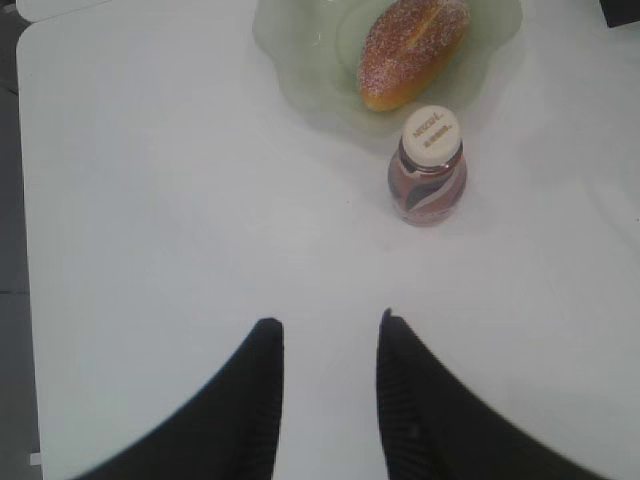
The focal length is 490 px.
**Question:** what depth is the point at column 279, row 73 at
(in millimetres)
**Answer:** 418 mm, roughly.

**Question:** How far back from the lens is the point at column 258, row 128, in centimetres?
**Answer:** Its depth is about 46.9 cm.

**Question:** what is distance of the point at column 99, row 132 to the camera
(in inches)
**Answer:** Roughly 19.7 in.

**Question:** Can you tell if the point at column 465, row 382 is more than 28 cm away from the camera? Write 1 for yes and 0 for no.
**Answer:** 1

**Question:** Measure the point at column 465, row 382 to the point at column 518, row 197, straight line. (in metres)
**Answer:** 0.159 m or so.

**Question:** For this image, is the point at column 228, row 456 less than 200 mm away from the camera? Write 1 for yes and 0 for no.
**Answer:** 1

